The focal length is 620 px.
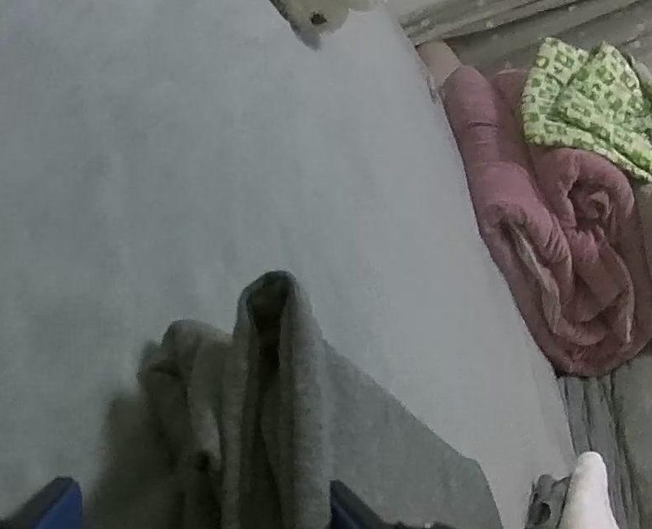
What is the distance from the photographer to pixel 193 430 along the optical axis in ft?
0.57

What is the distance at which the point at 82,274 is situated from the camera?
0.17m

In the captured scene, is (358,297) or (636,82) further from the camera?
(636,82)

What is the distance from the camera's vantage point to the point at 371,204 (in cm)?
50.1

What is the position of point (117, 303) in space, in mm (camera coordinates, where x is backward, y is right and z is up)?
(-184, -63, -11)

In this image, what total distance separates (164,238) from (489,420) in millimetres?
469

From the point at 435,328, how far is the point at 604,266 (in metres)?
0.73

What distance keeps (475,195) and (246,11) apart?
0.75 metres

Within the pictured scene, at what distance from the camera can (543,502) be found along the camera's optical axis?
25.01 inches

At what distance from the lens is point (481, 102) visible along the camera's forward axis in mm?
1321

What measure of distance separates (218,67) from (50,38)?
13.9 centimetres

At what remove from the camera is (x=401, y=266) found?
0.50m

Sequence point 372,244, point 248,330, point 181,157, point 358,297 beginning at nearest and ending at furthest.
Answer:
point 248,330 → point 181,157 → point 358,297 → point 372,244

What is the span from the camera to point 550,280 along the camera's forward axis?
1117mm

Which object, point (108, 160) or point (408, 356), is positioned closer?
point (108, 160)

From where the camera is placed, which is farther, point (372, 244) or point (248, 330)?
point (372, 244)

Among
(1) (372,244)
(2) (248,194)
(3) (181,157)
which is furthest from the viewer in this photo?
(1) (372,244)

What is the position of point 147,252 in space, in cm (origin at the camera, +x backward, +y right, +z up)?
(-20.8, -6.1, 0.5)

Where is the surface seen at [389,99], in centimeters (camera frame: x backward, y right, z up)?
(-81.8, 9.0, 22.0)

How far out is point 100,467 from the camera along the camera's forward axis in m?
0.15

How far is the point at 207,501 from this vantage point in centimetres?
16.7

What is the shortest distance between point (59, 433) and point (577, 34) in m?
2.58

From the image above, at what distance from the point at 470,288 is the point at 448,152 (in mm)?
430
